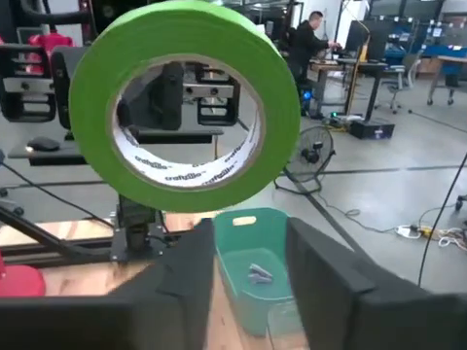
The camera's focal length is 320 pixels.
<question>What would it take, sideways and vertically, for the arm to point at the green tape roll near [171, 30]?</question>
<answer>left 3.2 cm, up 6.7 cm</answer>
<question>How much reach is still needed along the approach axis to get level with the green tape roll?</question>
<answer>5.4 cm</answer>
